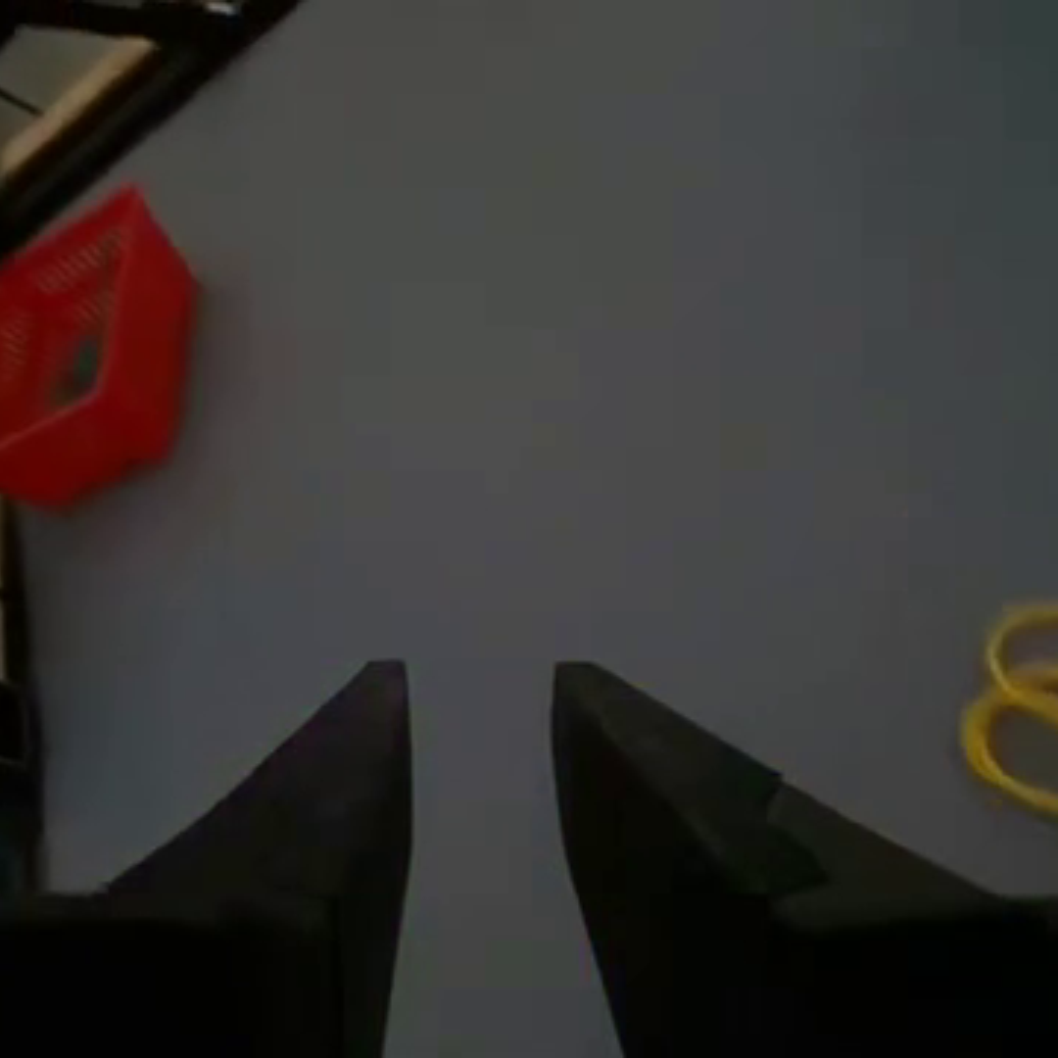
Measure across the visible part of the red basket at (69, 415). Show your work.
Real size ≈ 16.8 cm
Edge pixels: (45, 503), (123, 193)
Size in pixels = √((123 - 45)² + (503 - 193)²) = 320 px
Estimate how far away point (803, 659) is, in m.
0.257
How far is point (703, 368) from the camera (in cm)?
31.9
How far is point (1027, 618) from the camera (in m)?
0.233
